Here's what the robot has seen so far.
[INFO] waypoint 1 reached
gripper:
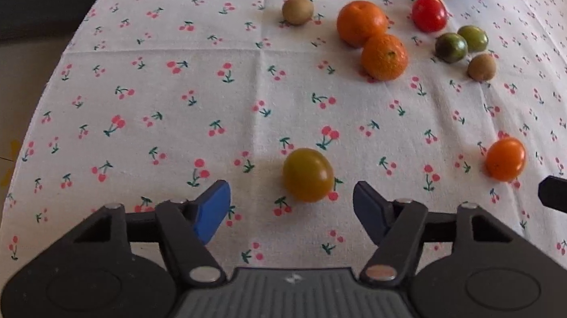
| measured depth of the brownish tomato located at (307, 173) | 165 mm. |
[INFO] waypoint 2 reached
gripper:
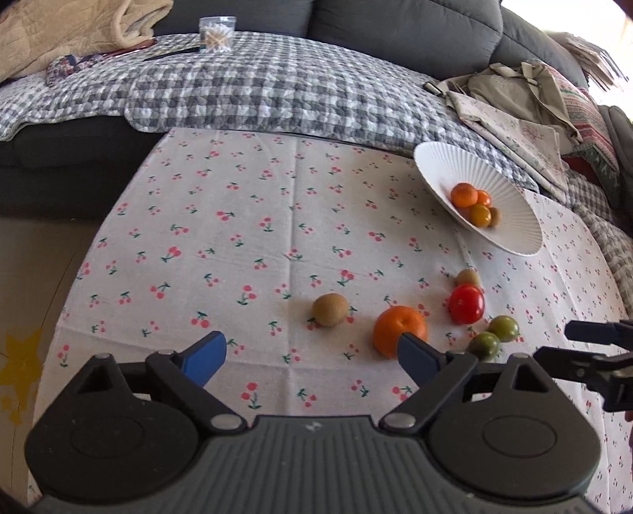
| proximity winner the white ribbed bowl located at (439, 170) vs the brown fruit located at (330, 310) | The brown fruit. |
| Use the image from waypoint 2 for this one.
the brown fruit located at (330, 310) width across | 30 mm. |
